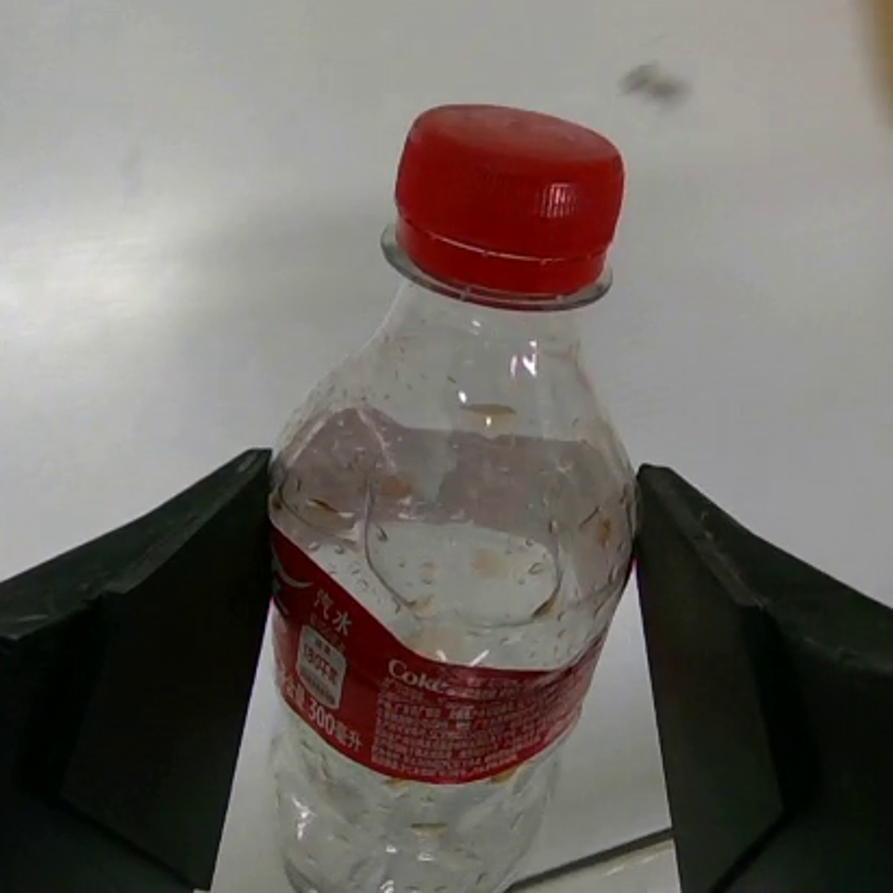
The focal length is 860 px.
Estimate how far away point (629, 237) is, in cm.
40.9
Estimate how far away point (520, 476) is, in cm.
12.3
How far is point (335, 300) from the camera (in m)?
0.374
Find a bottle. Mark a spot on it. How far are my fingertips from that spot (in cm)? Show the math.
Where the fingertips would meet: at (456, 475), depth ≈ 14.9 cm
Bottle: at (455, 496), depth ≈ 12.2 cm
Ahead = object depth − fingertip depth = 12.2 − 14.9 = -2.7 cm
Right of the fingertips ≈ 0.1 cm
Down from the fingertips ≈ 0.0 cm
Straight-line distance = √(ahead² + right² + down²) = √((-2.7)² + 0.1² + 0.0²) = 2.7 cm
